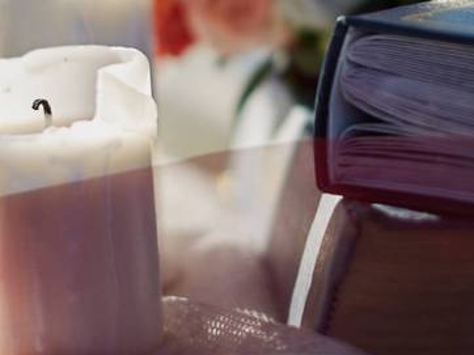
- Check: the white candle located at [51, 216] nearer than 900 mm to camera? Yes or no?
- yes
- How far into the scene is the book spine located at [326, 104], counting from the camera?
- The depth is 605 mm.
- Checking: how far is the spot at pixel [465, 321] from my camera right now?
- The camera is 604 mm from the spot at pixel [465, 321].
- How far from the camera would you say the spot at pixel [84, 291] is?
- Roughly 581 mm from the viewpoint.
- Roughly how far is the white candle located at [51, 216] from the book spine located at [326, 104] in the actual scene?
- 92 mm
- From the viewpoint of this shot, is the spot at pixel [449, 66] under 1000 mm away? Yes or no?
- yes
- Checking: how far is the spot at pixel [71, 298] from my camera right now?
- Somewhere near 580 mm.
